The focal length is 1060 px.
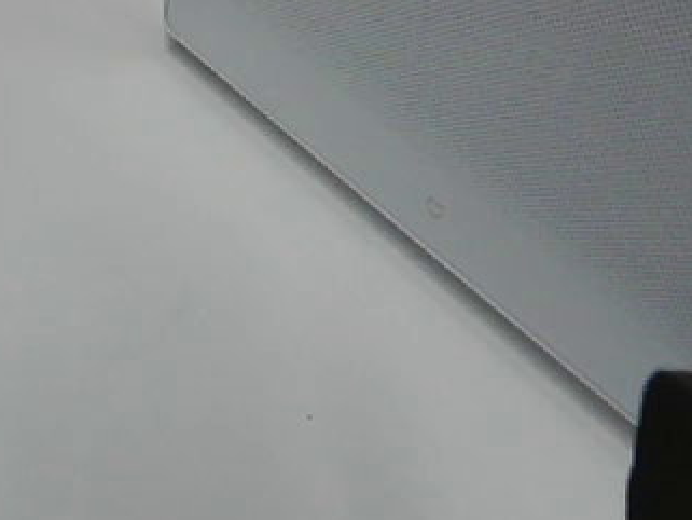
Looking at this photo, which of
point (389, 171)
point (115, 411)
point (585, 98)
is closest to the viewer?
point (585, 98)

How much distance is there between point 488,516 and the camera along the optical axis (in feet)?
1.35

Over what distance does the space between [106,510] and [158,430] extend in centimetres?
3.7

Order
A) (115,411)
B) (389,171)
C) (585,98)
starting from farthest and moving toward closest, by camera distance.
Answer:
(389,171)
(115,411)
(585,98)

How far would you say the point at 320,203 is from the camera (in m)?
0.49

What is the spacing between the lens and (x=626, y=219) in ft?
1.24

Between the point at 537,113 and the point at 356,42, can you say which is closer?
the point at 537,113

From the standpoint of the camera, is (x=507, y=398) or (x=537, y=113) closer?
(x=537, y=113)

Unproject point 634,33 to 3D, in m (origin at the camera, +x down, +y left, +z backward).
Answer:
(-0.070, -0.087, -0.337)

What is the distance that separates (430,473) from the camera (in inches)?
16.48

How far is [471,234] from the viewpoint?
44.2 cm

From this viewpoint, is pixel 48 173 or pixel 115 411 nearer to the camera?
pixel 115 411

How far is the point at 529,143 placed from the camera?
15.41 inches

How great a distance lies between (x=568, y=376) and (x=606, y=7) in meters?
0.17

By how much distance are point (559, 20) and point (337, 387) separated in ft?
0.55

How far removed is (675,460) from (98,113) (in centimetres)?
42.1

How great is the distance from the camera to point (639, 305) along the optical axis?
15.51 inches

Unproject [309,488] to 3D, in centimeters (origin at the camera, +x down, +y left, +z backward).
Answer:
(8.5, 1.4, -40.6)

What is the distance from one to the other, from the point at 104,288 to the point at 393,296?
0.12 m

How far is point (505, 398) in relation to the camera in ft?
1.46

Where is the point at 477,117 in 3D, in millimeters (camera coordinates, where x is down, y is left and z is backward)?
(-53, -49, -403)

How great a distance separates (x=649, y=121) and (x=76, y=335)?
231 mm

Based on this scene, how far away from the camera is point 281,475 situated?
0.41 m
